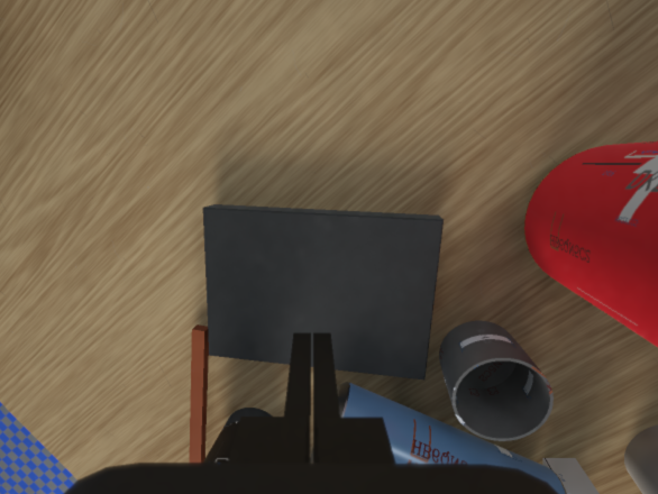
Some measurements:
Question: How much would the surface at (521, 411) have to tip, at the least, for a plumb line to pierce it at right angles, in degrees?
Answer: 90°

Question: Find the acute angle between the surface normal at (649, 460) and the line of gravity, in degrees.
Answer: 86°

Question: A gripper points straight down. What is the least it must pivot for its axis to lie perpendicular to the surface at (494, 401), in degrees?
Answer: 89°

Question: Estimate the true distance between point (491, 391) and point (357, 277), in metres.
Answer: 0.11 m

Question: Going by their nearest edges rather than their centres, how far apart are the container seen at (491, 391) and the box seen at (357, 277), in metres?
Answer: 0.01 m

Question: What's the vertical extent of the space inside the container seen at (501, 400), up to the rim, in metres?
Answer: 0.04 m

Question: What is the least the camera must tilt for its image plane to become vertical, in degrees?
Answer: 76°

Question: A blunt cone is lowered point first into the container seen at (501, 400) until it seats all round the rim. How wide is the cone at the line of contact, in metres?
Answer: 0.04 m

